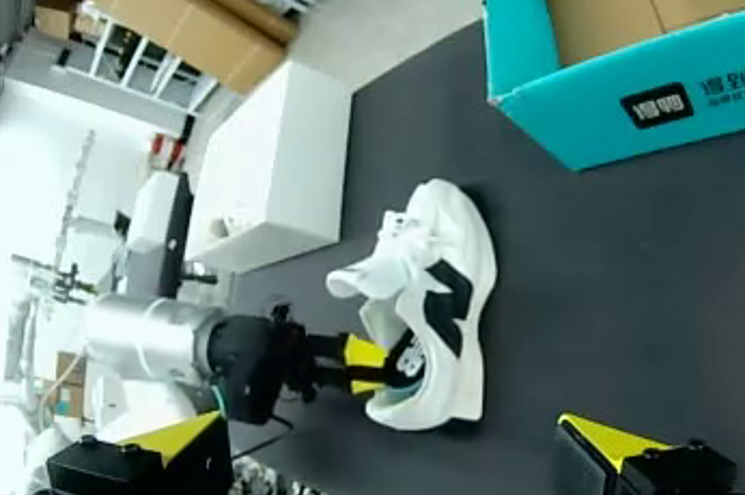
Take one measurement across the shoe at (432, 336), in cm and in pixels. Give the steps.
Real size ~ 23.8 cm
Edges: (393, 212), (458, 417)
Size in the image = sqrt((458 - 393)**2 + (417 - 212)**2) = 215 px
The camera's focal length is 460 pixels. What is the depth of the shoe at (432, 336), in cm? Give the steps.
Depth = focal length * real size / size in the image = 460 * 23.8 / 215 = 50.9 cm
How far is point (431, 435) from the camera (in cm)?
51.8
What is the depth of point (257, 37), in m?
3.18
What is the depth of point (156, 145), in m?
4.50
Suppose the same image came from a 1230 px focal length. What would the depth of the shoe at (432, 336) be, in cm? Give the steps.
Depth = focal length * real size / size in the image = 1230 * 23.8 / 215 = 136.2 cm
